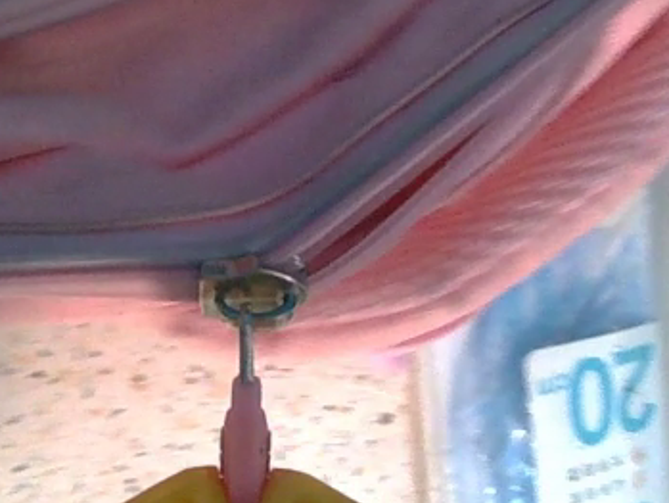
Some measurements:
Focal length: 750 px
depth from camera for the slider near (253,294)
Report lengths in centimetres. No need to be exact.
Estimated at 12 cm.

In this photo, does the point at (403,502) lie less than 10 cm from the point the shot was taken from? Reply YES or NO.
NO

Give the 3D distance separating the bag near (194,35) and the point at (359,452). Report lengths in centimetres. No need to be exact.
Roughly 11 cm.

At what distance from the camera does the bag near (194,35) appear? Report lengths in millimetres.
Roughly 141 mm.

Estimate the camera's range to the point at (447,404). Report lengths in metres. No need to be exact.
Somewhere near 0.20 m.

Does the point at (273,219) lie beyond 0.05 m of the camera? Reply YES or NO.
YES

